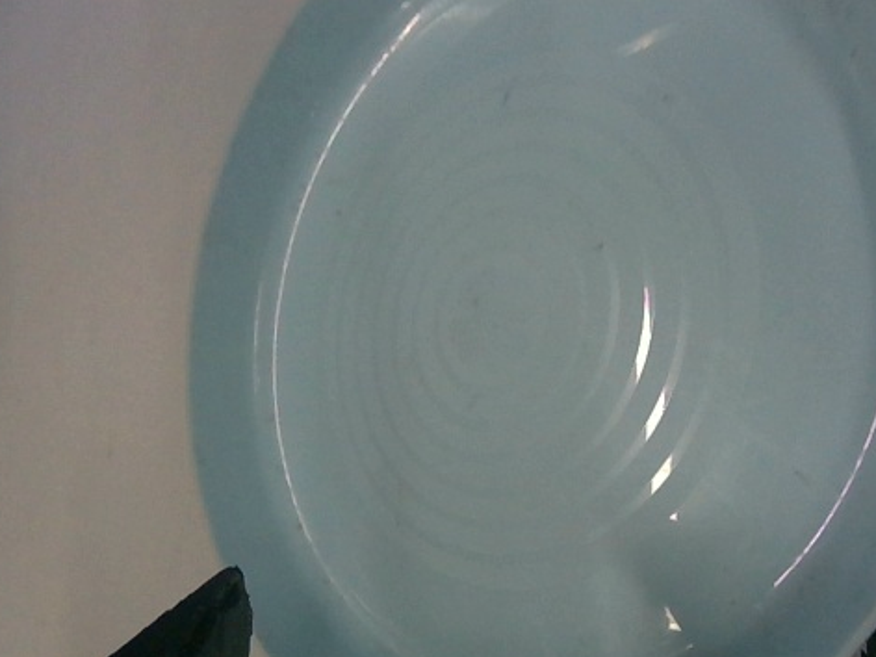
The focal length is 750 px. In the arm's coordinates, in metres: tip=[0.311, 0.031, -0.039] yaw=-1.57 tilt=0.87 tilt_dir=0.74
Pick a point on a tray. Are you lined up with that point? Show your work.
Tray: at (607, 360)
Where the gripper would land if lowered straight down: (670, 576)
Offset right in the image ≈ -0.014 m
Offset up in the image ≈ 0.039 m
Image right, in the arm's axes = (cos(yaw), sin(yaw)) = (cos(-1.57), sin(-1.57)) = (0.001, -1.000)
Image up, in the arm's axes = (-sin(yaw), cos(yaw)) = (1.000, 0.001)
Move = offset right * image right + offset up * image up = -0.014 * (0.001, -1.000) + 0.039 * (1.000, 0.001) = (0.039, 0.014) m
Goal = tip + move = (0.311, 0.031) + (0.039, 0.014) = (0.350, 0.045) m
Distance to move = sqrt(0.039^2 + 0.014^2) = 0.041 m
Lined up (within 0.02 m)? 0.041 >= 0.02, so no
